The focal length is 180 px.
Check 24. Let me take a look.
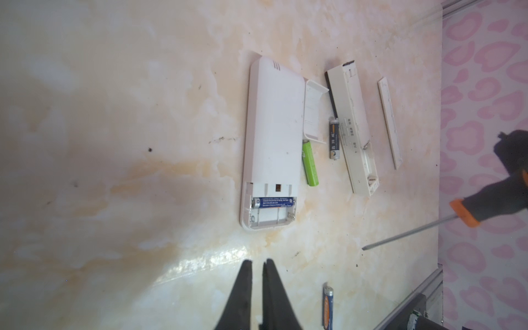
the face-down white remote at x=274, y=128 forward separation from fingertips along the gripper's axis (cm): 8
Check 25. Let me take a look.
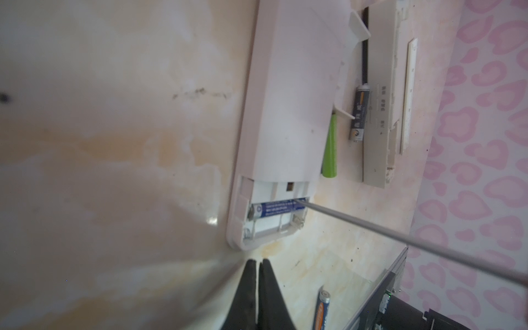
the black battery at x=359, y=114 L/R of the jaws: right
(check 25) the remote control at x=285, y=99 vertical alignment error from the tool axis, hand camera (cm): 8 up
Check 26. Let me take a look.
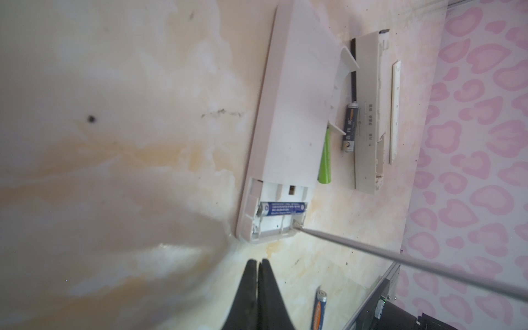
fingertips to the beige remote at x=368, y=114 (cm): 17
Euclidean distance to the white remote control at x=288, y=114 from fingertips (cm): 8
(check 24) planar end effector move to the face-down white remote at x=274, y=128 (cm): 2 to the right, then 5 up
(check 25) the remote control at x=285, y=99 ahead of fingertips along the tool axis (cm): 2
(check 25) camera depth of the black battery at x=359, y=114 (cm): 15
